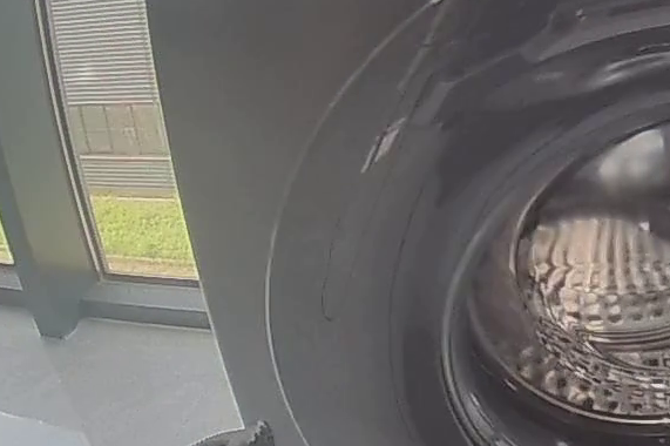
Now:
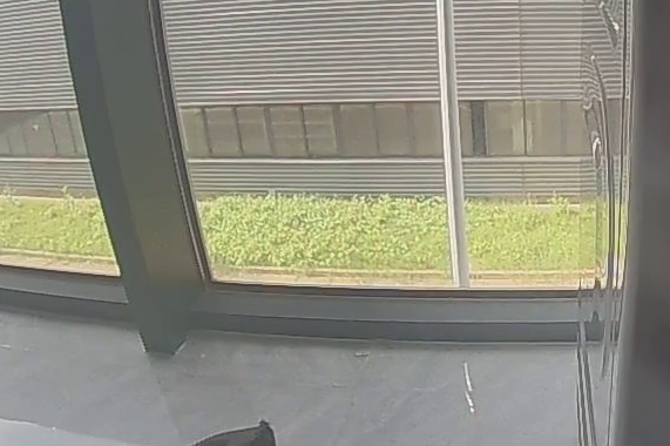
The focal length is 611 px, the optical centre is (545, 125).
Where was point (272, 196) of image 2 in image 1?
[165, 192]
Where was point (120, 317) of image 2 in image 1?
[18, 303]
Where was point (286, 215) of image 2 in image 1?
[176, 211]
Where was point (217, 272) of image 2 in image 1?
[111, 264]
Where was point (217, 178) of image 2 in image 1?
[113, 174]
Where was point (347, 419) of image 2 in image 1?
[200, 406]
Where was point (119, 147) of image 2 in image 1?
[6, 143]
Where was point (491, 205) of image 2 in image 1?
hidden
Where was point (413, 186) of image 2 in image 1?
hidden
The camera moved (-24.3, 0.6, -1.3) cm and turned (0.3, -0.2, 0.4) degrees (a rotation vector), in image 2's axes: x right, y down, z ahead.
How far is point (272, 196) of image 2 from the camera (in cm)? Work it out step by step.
In image 1: (165, 192)
Lens distortion: too large to triangulate
Depth ≈ 104.1 cm
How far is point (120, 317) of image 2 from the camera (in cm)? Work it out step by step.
In image 1: (18, 303)
Lens distortion: too large to triangulate
Depth ≈ 104.2 cm
